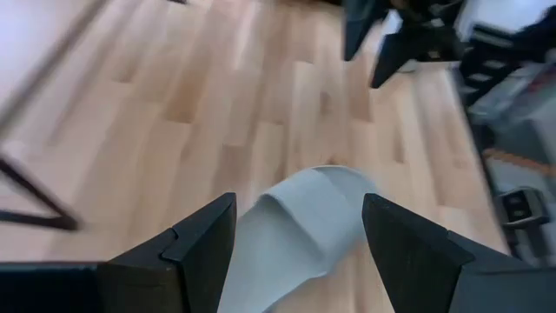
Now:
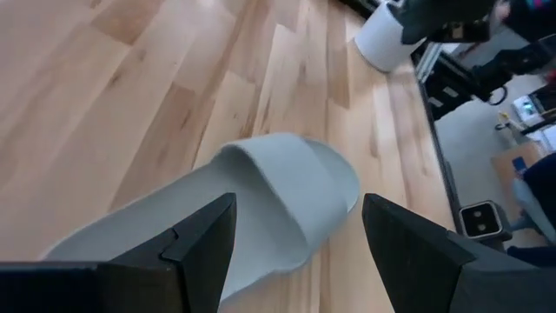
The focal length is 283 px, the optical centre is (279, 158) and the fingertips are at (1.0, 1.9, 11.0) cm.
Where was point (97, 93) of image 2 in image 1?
[176, 168]
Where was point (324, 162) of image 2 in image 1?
[340, 186]
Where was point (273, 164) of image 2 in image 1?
[296, 201]
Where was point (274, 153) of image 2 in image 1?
[296, 192]
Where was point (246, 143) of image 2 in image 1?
[275, 189]
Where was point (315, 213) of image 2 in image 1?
[332, 233]
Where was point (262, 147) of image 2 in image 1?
[287, 189]
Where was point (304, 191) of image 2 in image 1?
[322, 218]
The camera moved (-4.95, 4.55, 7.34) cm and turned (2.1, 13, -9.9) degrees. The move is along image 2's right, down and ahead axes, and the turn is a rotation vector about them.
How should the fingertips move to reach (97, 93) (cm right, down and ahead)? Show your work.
Match in image 1: (176, 168)
Lens distortion: small
With the camera's turn undone = (176, 168) rotated by (-2.1, -13, 9.9) degrees = (94, 154)
Shift in y = 154 − 93 = 61 px
Pixels from centre = 154 − 158 = -4 px
Depth = (focal length × move down − pixels from centre × move ahead) / shift = (283 × 4.55 − (-4) × 7.34) / 61 = (1287.65 − (-29.36)) / 61 = 1317.01 / 61 = 21.6 cm
Right of the camera ≈ -14.1 cm
Down from the camera ≈ -5.1 cm
Offset = (right, down, depth) − fingertips = (-14.1, -5.1, 21.6) − (1.0, 1.9, 11.0) = (-15.1, -7.0, 10.6) cm
Between the fingers? no
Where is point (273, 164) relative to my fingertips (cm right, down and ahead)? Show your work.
Match in image 1: (296, 201)
Lens distortion: small
With the camera's turn undone = (296, 201) rotated by (-2.1, -13, 9.9) degrees = (223, 209)
Shift in x = 223 − 273 = -50 px
Pixels from centre = 223 − 279 = -56 px
Depth = (focal length × move right − pixels from centre × move ahead) / shift = (283 × (-4.95) − (-56) × 7.34) / (-50) = (-1400.85 − (-411.04)) / (-50) = -989.81 / (-50) = 19.8 cm
Right of the camera = (x − centre x) × depth / focal length = (273 − 279) × 19.8 / 283 = -0.4 cm
Down from the camera = (y − centre y) × depth / focal length = (164 − 158) × 19.8 / 283 = 0.4 cm
Offset = (right, down, depth) − fingertips = (-0.4, 0.4, 19.8) − (1.0, 1.9, 11.0) = (-1.4, -1.5, 8.8) cm
Between the fingers? no
